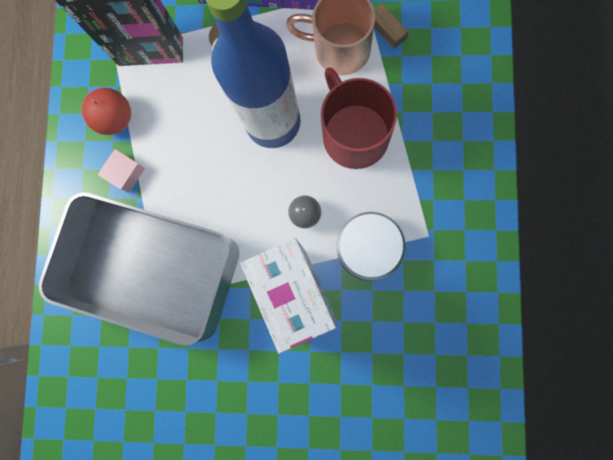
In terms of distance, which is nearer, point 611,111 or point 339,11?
point 339,11

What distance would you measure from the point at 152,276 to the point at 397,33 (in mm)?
453

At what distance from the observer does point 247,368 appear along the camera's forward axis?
2.159 ft

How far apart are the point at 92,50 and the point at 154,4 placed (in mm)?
173

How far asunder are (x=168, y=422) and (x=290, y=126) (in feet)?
1.33

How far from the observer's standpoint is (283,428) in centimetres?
64.6

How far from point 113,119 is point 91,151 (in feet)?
0.25

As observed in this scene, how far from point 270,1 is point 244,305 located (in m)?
0.41

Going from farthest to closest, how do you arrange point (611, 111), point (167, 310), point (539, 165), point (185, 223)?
1. point (539, 165)
2. point (611, 111)
3. point (167, 310)
4. point (185, 223)

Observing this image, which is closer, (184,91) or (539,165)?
(184,91)

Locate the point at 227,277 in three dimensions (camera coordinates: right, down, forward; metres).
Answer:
(-0.098, 0.060, 0.644)

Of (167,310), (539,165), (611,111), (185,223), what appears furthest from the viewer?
(539,165)

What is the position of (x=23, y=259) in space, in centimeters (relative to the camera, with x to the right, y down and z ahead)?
(-86.8, 9.0, 158.1)

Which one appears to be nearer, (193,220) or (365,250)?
(365,250)

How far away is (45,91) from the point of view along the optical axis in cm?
164.4

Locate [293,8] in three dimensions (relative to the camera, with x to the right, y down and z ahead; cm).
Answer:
(-1.9, -30.6, 71.3)

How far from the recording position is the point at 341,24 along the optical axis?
702 mm

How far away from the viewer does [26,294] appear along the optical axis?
1.57m

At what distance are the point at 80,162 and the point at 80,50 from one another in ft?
0.53

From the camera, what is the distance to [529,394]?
43.70 inches

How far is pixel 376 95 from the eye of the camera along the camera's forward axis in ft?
2.07

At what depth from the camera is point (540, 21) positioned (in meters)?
1.07

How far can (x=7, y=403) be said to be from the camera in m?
1.25
